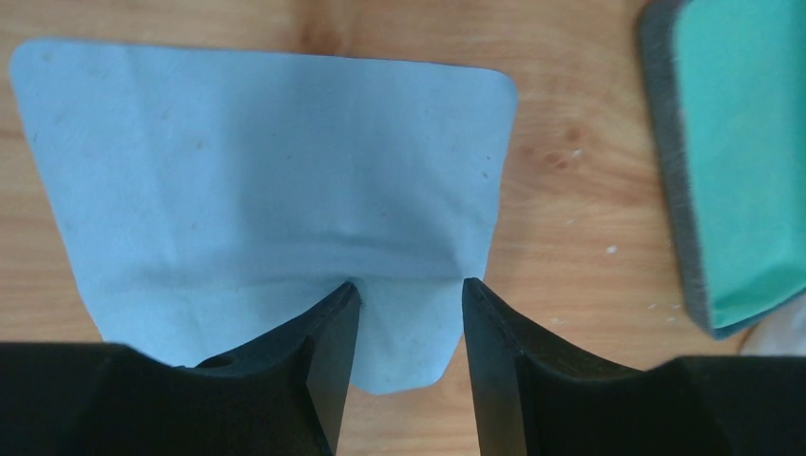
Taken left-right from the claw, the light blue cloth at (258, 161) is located 4 centimeters to the left.
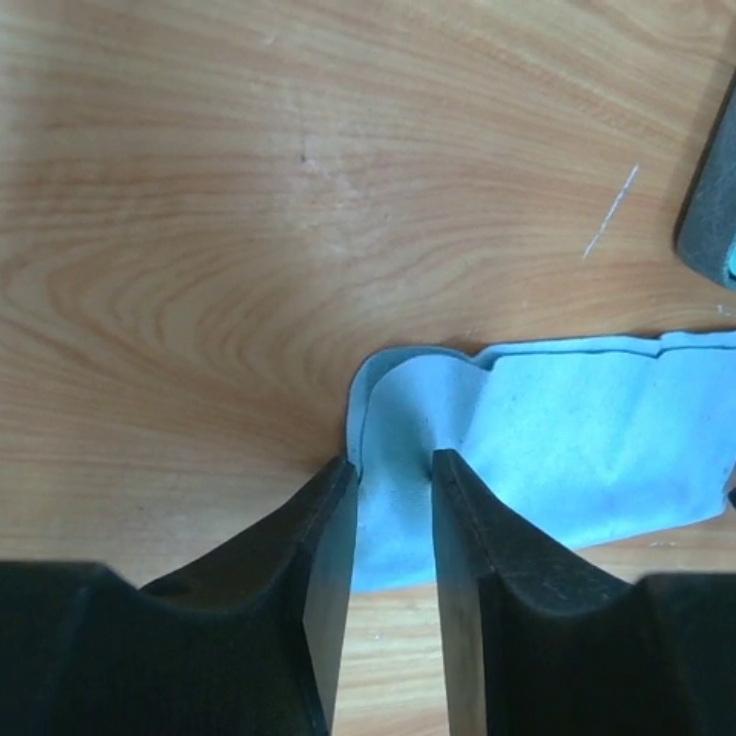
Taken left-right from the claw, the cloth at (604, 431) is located 6 centimeters to the right.
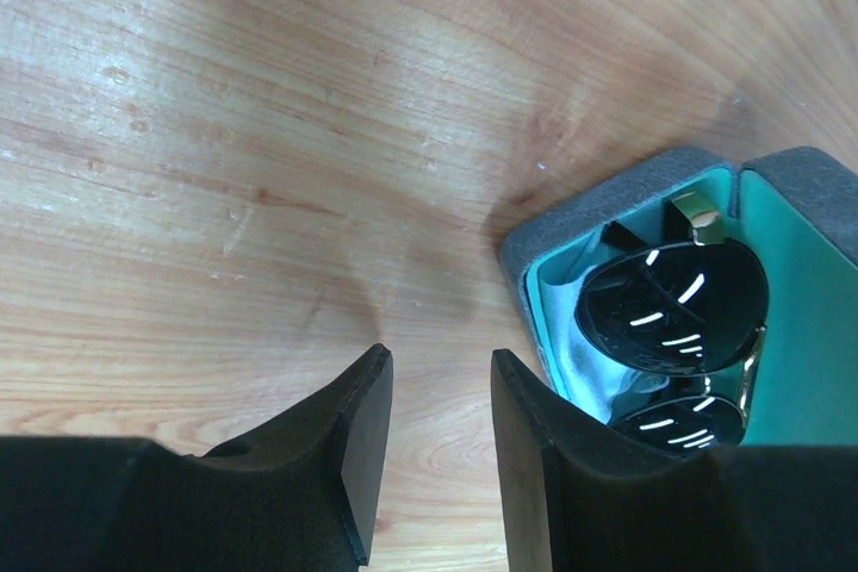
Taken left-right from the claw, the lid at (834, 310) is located 9 centimeters to the right.
